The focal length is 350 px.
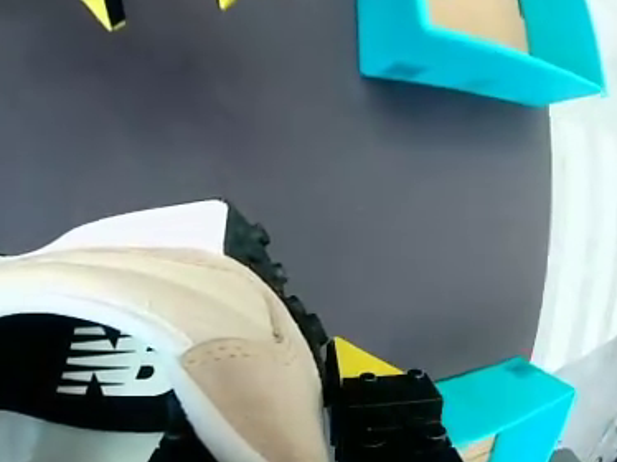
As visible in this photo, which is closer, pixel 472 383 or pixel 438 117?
pixel 438 117

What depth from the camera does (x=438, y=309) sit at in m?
0.43

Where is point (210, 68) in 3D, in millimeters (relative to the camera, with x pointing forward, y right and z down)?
(334, -106, -174)

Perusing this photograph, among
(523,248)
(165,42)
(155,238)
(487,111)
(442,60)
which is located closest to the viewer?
(155,238)

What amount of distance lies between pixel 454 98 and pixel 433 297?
0.853 ft

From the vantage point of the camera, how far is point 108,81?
12.23 inches

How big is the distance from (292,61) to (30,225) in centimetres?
35.9

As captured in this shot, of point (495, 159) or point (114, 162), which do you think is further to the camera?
point (495, 159)

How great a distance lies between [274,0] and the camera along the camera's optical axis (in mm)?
337

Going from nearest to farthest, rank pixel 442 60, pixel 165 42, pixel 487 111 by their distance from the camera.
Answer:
1. pixel 442 60
2. pixel 165 42
3. pixel 487 111

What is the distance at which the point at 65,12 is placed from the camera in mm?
281

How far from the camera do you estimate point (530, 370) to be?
16.91 inches

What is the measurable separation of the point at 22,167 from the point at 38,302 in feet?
1.20

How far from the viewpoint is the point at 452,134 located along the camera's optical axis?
402 mm

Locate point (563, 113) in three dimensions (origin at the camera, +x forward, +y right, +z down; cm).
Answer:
(49.7, 48.1, -21.4)

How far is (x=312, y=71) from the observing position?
14.07 inches

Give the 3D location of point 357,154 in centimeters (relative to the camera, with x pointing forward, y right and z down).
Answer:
(38.0, 5.5, -8.5)

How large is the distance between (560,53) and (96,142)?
61.1cm

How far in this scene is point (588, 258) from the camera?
567mm

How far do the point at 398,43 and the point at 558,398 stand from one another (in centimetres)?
48.2

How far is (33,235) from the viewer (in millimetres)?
312

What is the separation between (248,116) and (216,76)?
0.06m

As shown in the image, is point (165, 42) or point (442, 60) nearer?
point (442, 60)
